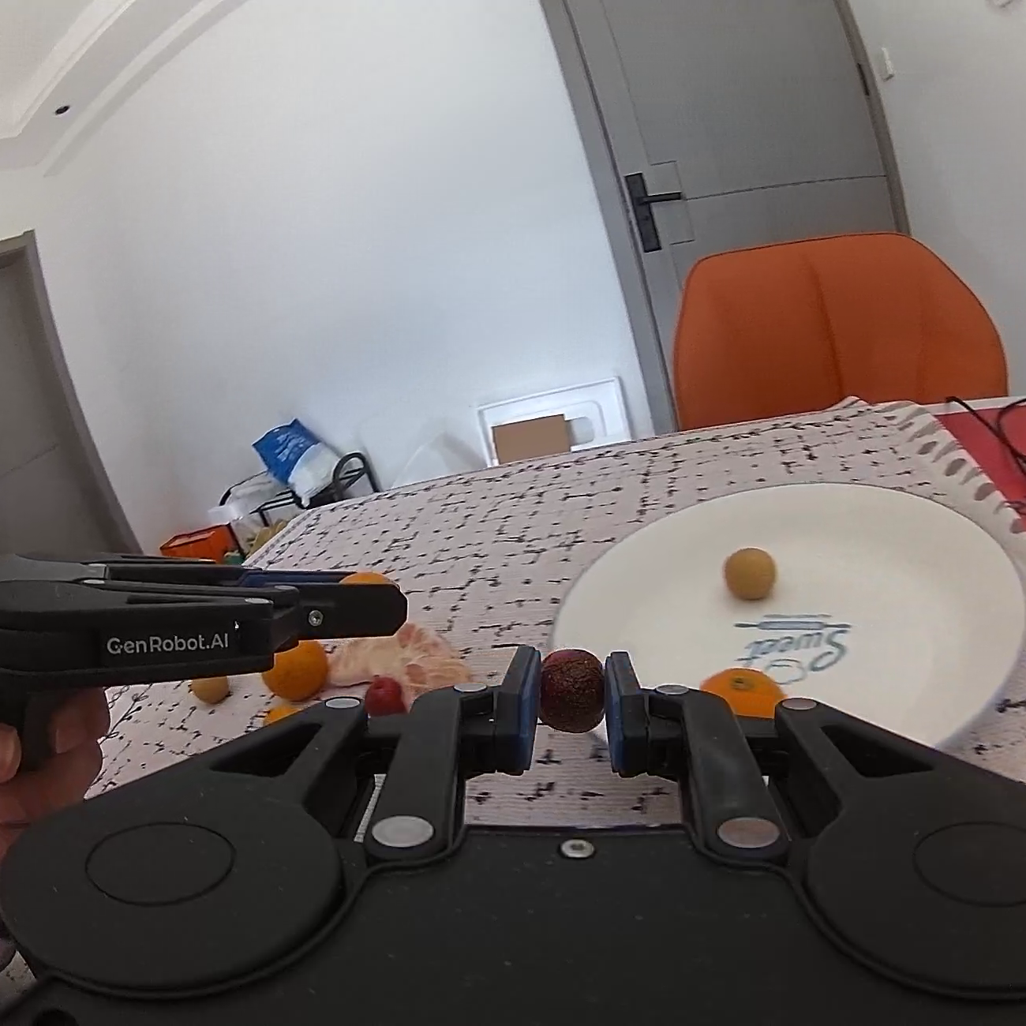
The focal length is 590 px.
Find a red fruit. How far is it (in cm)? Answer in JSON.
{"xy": [571, 703], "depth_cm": 12.3}
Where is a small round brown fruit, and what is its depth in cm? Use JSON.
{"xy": [750, 567], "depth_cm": 28.2}
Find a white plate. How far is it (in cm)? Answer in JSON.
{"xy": [891, 618], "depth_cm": 24.1}
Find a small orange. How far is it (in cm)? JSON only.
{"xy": [299, 671], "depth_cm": 30.5}
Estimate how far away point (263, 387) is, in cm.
195.0
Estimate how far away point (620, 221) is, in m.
1.528
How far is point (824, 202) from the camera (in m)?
1.394
